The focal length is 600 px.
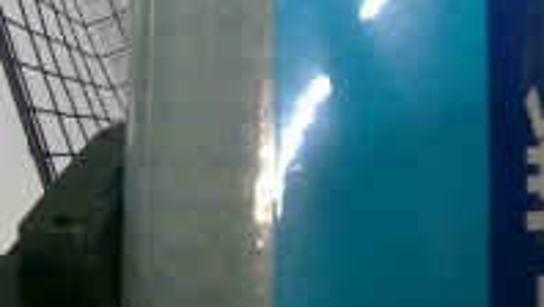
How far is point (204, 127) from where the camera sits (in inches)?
2.36

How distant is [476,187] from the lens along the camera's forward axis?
0.187 ft

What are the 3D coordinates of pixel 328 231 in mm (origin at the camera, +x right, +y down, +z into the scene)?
(5, 7, 57)

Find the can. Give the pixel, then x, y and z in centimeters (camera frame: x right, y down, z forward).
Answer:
(380, 135), at (1.0, -0.2, 5.6)

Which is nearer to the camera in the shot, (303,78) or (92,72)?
(303,78)

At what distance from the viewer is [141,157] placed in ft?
0.213

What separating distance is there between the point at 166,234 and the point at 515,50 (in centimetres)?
4.0

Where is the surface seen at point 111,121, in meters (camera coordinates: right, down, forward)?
(-0.061, -0.012, 0.228)

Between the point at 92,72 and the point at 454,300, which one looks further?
the point at 92,72

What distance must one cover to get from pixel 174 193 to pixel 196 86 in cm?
1.1

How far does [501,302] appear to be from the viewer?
58 millimetres

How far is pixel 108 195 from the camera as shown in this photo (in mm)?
75

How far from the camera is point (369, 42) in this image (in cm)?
5.6

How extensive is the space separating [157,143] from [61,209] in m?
0.017

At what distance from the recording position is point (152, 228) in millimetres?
64

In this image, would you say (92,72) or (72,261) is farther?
(92,72)

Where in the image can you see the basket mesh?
[34, 1]

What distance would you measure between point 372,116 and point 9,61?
0.126 m

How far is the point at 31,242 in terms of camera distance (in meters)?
0.068
